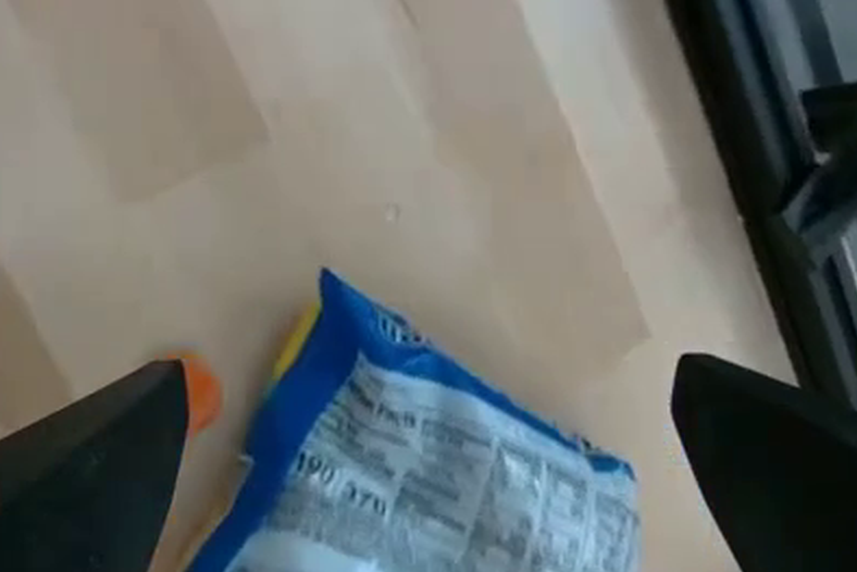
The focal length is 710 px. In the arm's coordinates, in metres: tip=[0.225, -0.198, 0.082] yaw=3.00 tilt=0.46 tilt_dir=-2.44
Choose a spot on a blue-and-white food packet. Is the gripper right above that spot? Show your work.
Blue-and-white food packet: at (429, 499)
Where the gripper would land: (323, 345)
Error right in the picture ≈ 0.025 m
Error up in the picture ≈ -0.038 m
Picture right, in the arm's axes = (cos(yaw), sin(yaw)) = (cos(3.00), sin(3.00)) = (-0.990, 0.141)
Picture up, in the arm's axes = (-sin(yaw), cos(yaw)) = (-0.141, -0.990)
Move = error right × picture right + error up × picture up = 0.025 × (-0.990, 0.141) + (-0.038) × (-0.141, -0.990) = (-0.019, 0.041) m
New position = tip + move = (0.225, -0.198) + (-0.019, 0.041) = (0.206, -0.157) m
Length of the move = √((-0.019)² + 0.041²) = 0.045 m
Lined up (within 0.02 m)? 0.045 ≥ 0.02, so no
